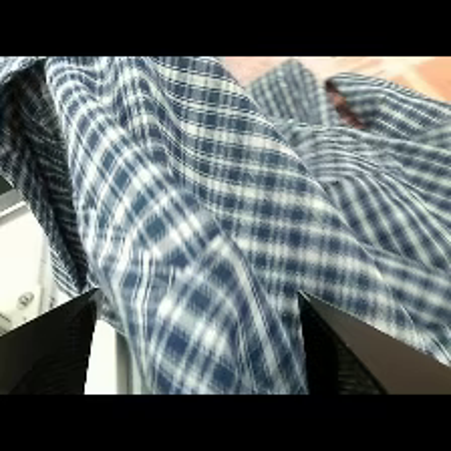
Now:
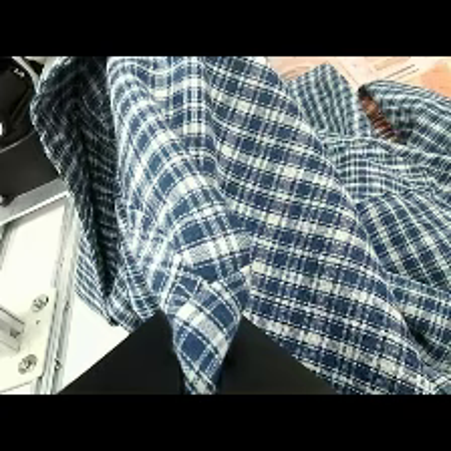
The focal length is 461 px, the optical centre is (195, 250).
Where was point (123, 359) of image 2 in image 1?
on the gripper
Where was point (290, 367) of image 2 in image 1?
on the gripper
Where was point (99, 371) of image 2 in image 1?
on the gripper
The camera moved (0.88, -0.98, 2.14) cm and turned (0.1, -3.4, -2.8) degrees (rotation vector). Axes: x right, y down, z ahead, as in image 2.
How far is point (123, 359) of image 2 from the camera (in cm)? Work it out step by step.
Match in image 1: it moves with the camera, so can't triangulate
Depth by eye ≈ 10.2 cm
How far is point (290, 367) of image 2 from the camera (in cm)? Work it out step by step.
Match in image 1: it moves with the camera, so can't triangulate
Depth by eye ≈ 9.9 cm
